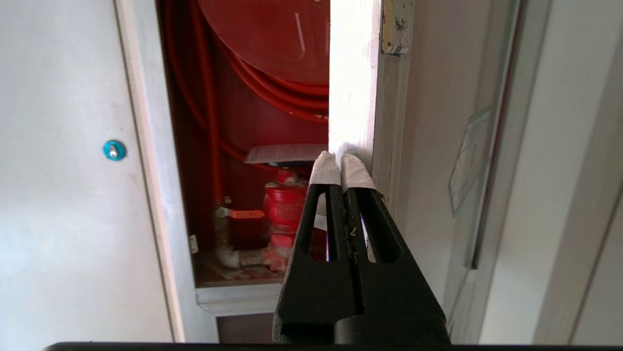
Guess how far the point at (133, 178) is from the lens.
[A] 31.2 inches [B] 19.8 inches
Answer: A
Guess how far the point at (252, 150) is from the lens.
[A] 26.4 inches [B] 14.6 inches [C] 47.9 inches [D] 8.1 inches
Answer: A
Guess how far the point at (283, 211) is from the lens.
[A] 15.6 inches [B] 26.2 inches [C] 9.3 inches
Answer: B
